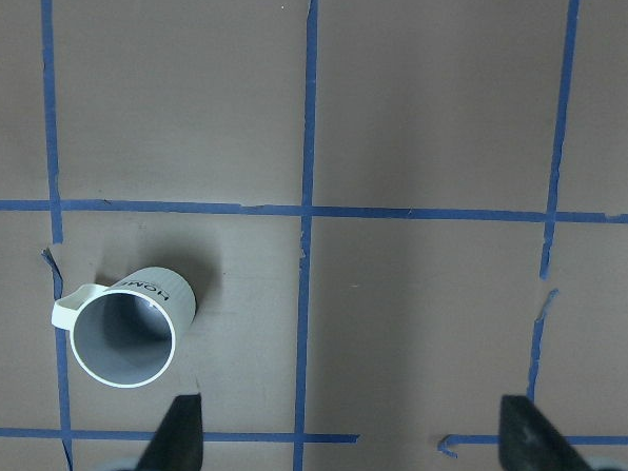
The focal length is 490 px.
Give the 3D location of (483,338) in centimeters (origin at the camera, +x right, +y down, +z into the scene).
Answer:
(17.4, 10.6, 50.4)

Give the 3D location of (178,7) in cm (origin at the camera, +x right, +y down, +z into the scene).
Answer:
(-12.4, -20.9, 44.4)

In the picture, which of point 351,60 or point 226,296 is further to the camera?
point 226,296

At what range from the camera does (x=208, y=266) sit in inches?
19.08

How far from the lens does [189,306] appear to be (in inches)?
18.30

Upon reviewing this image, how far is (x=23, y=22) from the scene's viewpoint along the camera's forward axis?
1.451 ft

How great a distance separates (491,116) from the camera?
46.8cm

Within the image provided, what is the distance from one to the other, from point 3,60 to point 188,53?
0.171m

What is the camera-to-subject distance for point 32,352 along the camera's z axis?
49.4 centimetres

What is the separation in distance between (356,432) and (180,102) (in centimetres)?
37.9

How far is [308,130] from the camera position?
46.6 centimetres

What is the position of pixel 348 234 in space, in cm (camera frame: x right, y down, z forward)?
(3.4, -0.1, 48.3)

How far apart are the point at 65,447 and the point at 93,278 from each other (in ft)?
0.612

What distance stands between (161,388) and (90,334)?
0.120 m

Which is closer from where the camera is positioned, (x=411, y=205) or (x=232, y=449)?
(x=411, y=205)

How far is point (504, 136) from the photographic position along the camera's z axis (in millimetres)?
472

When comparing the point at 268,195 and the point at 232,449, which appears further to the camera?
the point at 232,449

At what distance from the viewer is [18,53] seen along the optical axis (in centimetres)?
44.6

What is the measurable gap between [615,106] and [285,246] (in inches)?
13.72

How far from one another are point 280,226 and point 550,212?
26.8 centimetres

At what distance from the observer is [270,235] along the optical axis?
481 millimetres
